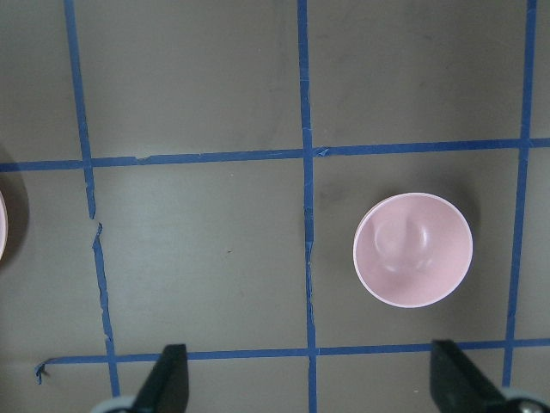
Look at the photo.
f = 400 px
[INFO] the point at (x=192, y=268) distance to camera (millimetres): 461
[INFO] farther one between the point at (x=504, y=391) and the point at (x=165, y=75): point at (x=504, y=391)
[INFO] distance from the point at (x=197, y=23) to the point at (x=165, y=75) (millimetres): 62
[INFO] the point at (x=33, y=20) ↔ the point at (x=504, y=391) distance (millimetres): 685
